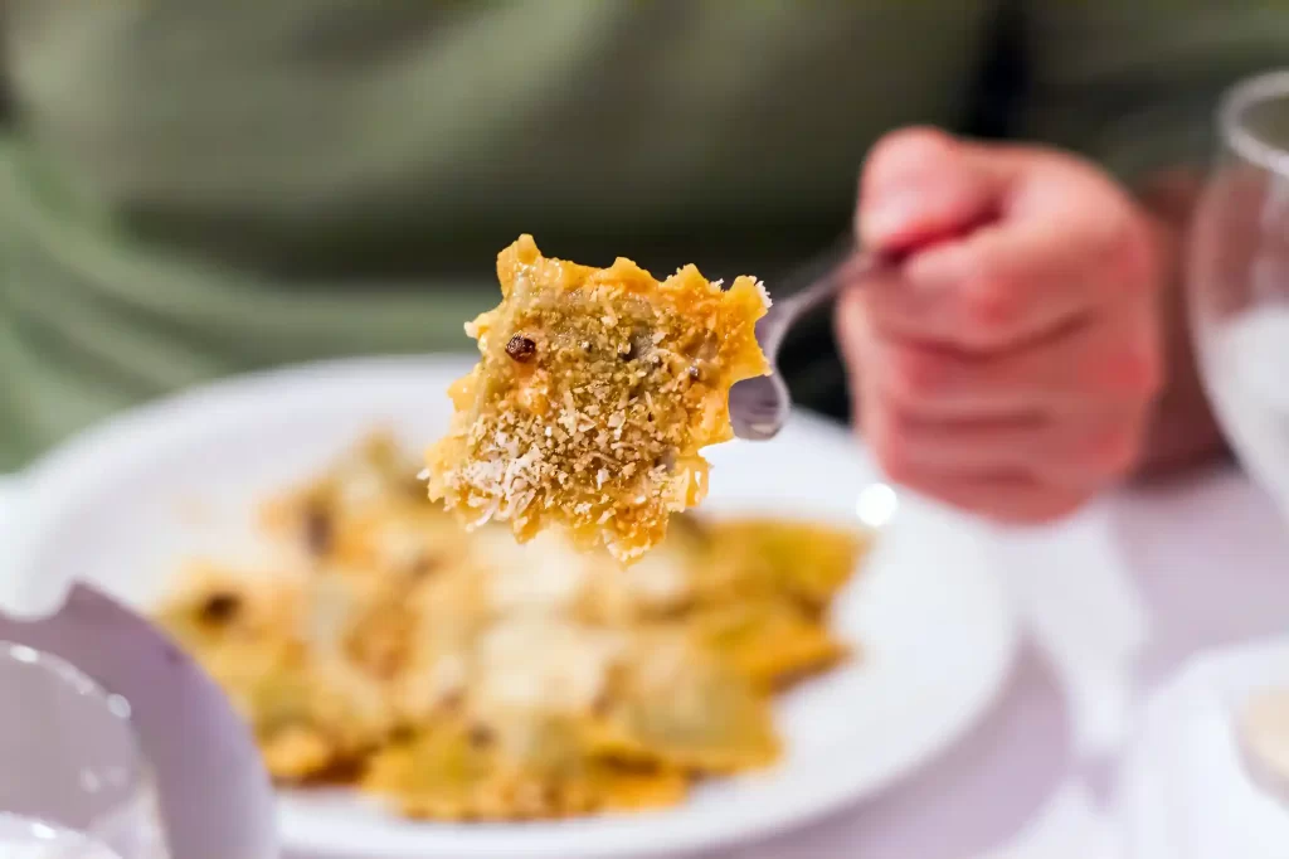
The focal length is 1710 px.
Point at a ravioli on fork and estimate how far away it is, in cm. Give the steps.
Pixel: (596, 398)
Opposite edges: (451, 510), (750, 277)
Size in pixels = √((750 - 451)² + (510 - 277)²) = 379 px
Actual size ≈ 6.5 cm
Distance from the camera = focal length · actual size / size in pixels = 1710 · 6.5 / 379 = 29.3 cm
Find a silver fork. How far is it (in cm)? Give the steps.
Pixel: (773, 326)
Opposite edges: (738, 435), (846, 242)
Size in pixels = √((846 - 738)² + (435 - 242)²) = 221 px
Actual size ≈ 4.4 cm
Distance from the camera = focal length · actual size / size in pixels = 1710 · 4.4 / 221 = 34.0 cm
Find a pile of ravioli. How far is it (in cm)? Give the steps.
Pixel: (507, 651)
Opposite edges: (157, 615), (849, 656)
Size in pixels = √((849 - 157)² + (656 - 615)²) = 693 px
Actual size ≈ 18.3 cm
Distance from the camera = focal length · actual size / size in pixels = 1710 · 18.3 / 693 = 45.2 cm
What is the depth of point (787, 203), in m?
0.591
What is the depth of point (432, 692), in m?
0.439
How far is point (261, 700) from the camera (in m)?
0.428
